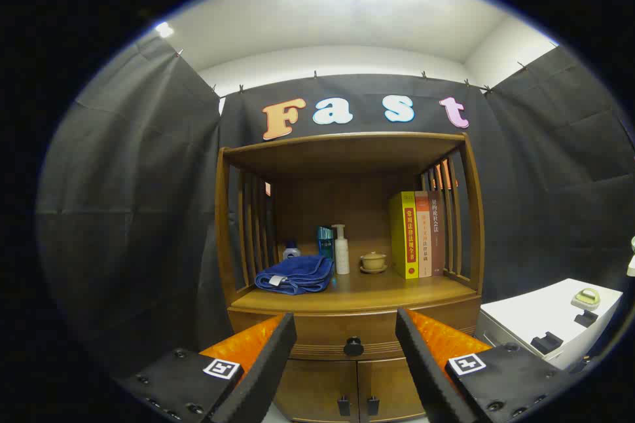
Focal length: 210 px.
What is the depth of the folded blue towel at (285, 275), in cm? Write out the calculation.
Actual size ≈ 20.5 cm
Edge pixels: (256, 275), (332, 275)
Apparent size = 332 − 256 = 76 px
Depth = focal length × actual size / apparent size = 210 × 20.5 / 76 = 56.6 cm
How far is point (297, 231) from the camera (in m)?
0.78
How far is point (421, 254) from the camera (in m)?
0.59
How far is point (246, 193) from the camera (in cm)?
56.6
